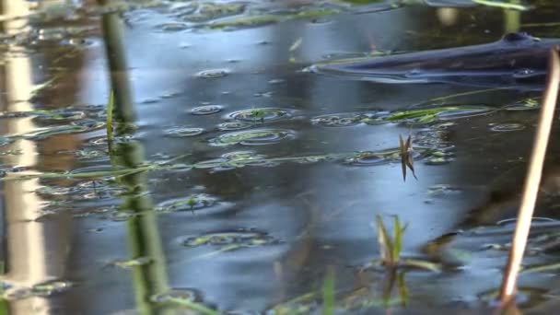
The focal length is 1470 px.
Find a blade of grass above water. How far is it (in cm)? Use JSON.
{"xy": [531, 180], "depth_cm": 95.6}
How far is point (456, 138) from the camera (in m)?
1.305
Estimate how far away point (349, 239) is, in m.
1.081
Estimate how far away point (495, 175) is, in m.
1.193
